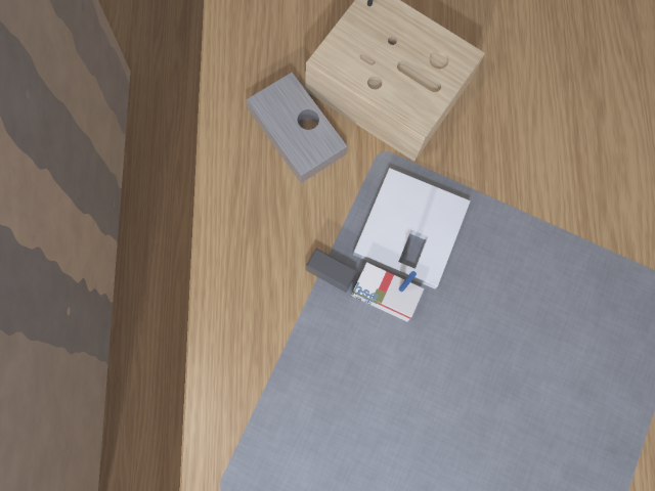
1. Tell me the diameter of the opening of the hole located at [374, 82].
0.015 m
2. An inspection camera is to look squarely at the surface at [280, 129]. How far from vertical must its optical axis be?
0°
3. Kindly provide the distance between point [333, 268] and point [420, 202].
0.114 m
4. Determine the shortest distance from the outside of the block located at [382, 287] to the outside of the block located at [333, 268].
0.004 m
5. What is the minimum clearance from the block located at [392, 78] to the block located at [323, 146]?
0.006 m
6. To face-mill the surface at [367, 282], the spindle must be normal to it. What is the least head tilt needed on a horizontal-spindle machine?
90°
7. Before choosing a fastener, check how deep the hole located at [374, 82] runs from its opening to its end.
0.009 m
